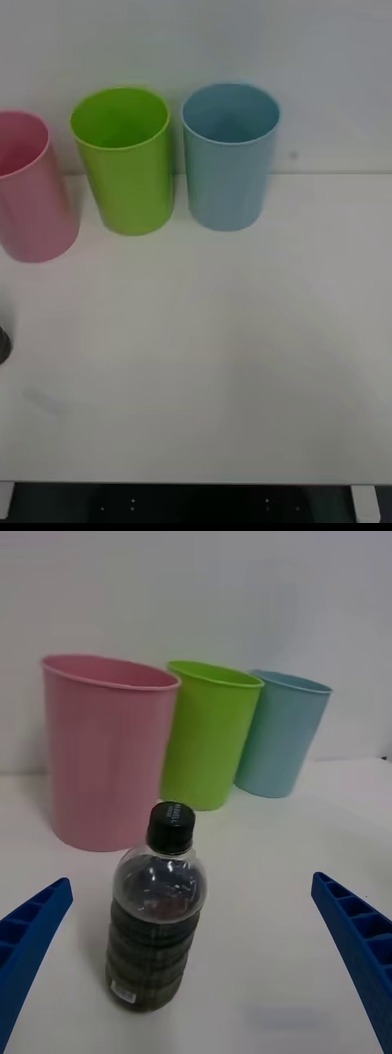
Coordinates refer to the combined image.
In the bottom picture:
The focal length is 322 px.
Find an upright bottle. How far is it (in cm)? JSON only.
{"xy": [155, 915], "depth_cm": 20.9}
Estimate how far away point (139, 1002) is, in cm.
25.6
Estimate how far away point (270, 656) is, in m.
0.66
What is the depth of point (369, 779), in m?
0.85
